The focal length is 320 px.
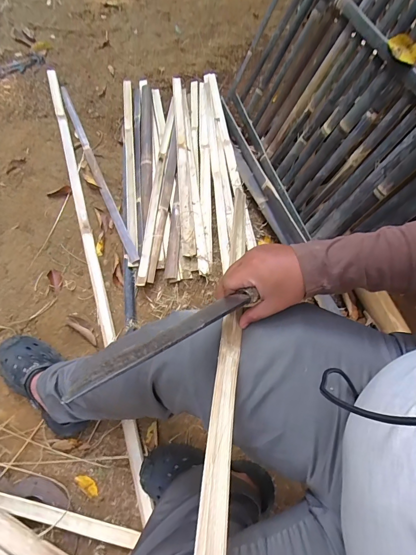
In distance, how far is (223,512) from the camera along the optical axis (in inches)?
11.23

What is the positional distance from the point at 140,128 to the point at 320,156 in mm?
718

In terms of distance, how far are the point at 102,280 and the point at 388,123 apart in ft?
2.754

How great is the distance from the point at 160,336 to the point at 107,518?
60.5 centimetres

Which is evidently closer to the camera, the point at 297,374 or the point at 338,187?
the point at 297,374

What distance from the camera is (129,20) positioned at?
169.2 centimetres

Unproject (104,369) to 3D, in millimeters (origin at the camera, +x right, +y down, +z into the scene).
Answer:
(-100, 89, 313)

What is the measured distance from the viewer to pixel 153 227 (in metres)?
1.026

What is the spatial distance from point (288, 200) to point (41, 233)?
79.1 centimetres

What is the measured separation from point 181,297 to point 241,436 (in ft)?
1.752

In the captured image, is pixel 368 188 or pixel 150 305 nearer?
pixel 368 188

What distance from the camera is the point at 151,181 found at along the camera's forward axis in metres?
1.124

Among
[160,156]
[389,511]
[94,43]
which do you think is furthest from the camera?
[94,43]

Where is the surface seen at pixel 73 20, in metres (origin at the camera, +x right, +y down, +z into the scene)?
(-0.687, -1.317, 1.656)

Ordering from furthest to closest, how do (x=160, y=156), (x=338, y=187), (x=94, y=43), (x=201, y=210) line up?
(x=94, y=43), (x=160, y=156), (x=201, y=210), (x=338, y=187)

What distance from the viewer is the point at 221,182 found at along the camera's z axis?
1134 mm

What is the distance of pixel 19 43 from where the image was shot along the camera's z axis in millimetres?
1508

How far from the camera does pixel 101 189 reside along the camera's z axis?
110.3 cm

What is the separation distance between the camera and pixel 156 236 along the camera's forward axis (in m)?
0.976

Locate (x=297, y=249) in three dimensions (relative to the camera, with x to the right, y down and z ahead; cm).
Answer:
(11.9, -3.8, 43.3)

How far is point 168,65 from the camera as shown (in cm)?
154.4

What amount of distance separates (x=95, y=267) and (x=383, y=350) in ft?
2.627

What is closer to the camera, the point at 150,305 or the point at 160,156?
the point at 150,305
